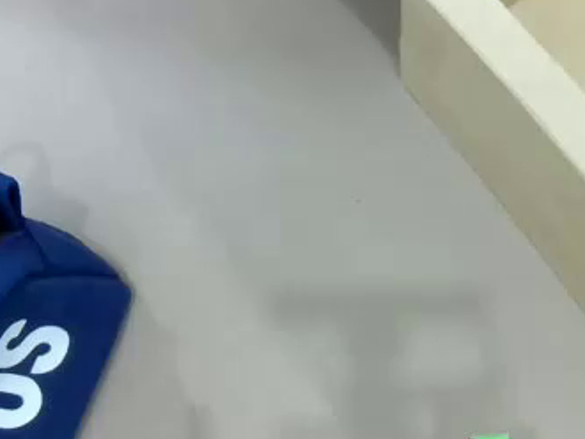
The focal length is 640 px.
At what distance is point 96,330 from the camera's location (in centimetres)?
23.9

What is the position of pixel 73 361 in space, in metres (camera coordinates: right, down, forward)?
(-0.085, 0.054, 0.234)

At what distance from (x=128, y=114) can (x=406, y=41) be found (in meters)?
0.127

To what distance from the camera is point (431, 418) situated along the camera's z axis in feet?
0.764

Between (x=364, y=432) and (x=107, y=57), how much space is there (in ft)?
0.654

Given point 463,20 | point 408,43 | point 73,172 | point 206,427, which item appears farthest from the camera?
point 73,172

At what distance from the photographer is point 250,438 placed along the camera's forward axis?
0.240m

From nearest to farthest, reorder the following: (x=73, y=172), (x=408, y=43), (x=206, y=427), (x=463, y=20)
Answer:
(x=463, y=20) → (x=408, y=43) → (x=206, y=427) → (x=73, y=172)

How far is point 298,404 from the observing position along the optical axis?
0.241 meters

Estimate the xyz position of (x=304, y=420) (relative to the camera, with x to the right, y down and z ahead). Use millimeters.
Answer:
(5, 77, 239)

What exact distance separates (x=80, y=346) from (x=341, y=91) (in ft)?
0.481

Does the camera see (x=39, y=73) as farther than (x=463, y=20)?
Yes

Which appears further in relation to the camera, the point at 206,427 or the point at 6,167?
the point at 6,167

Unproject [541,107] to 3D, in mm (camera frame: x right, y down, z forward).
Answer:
(68, -32, 166)

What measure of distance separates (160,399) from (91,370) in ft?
0.099

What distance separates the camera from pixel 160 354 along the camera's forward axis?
0.252m

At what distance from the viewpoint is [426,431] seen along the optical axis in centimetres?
23.2

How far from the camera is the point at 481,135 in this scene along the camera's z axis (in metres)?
0.215

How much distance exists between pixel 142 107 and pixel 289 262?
9.6 centimetres

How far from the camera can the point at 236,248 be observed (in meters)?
0.257

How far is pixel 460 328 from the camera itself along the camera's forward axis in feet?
0.783

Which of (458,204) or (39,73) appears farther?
(39,73)

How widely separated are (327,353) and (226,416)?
4.7 centimetres
